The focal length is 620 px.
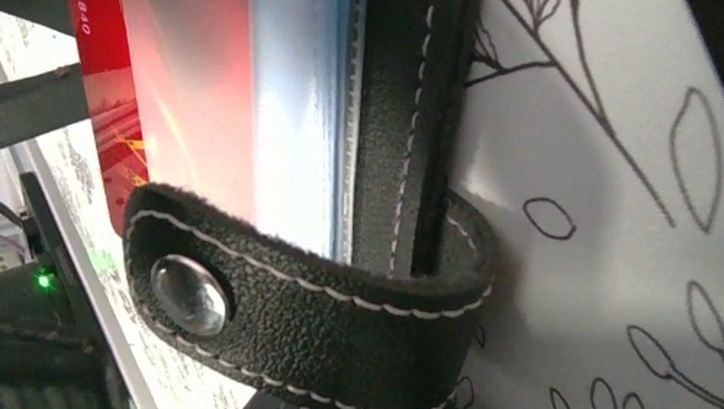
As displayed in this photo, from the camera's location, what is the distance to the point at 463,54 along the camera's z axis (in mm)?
66

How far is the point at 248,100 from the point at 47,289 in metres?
0.362

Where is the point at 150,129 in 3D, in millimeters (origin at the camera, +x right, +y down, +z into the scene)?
(-41, -14, 118)

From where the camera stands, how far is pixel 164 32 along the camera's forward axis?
0.103 meters

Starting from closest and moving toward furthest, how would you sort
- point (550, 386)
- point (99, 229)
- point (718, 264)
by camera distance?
point (718, 264) → point (550, 386) → point (99, 229)

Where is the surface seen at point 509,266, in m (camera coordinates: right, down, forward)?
(0.017, 0.007, 0.072)

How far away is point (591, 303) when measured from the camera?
0.064 m

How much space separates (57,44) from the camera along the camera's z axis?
0.826 feet

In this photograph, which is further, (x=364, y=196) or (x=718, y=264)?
(x=364, y=196)

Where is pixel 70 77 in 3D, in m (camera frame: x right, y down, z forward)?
(-0.063, -0.027, 0.131)

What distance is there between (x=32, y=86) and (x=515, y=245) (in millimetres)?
114

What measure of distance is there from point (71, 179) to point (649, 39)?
12.54 inches

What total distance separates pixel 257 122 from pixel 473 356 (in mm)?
45

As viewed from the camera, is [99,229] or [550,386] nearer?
[550,386]

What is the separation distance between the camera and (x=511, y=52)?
63 millimetres

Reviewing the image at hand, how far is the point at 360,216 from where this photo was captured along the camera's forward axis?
83 millimetres

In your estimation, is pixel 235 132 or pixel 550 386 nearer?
pixel 550 386

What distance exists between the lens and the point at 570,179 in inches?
2.41

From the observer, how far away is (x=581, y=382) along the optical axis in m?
0.068

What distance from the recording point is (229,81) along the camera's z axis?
0.094m

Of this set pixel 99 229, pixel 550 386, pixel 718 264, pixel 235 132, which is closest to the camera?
pixel 718 264
